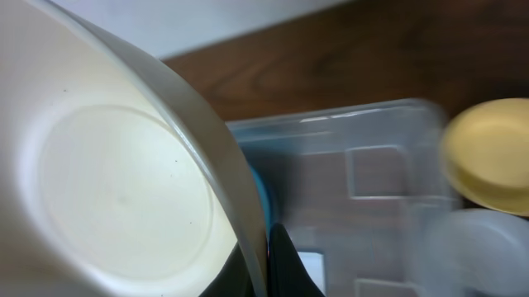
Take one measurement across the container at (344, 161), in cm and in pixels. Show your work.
True size ≈ 22.1 cm
Edges: (277, 217), (453, 194)
Apparent size = √((453 − 277)² + (217 − 194)²) = 177 px
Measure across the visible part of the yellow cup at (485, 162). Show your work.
True size ≈ 11.8 cm
Edges: (485, 102), (485, 205)
Apparent size = 205 − 102 = 103 px
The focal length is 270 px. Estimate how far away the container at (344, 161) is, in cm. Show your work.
Distance = focal length × true size ÷ apparent size = 270 × 22.1 ÷ 177 = 33.7 cm
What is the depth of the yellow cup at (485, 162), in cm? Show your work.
Distance = focal length × true size ÷ apparent size = 270 × 11.8 ÷ 103 = 30.9 cm
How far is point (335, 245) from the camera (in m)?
0.35
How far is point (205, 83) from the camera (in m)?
0.49
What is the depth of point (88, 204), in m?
0.14
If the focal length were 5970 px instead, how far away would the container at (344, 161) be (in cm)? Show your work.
Distance = focal length × true size ÷ apparent size = 5970 × 22.1 ÷ 177 = 745.4 cm
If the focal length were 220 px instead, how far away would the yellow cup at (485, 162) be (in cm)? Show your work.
Distance = focal length × true size ÷ apparent size = 220 × 11.8 ÷ 103 = 25.2 cm
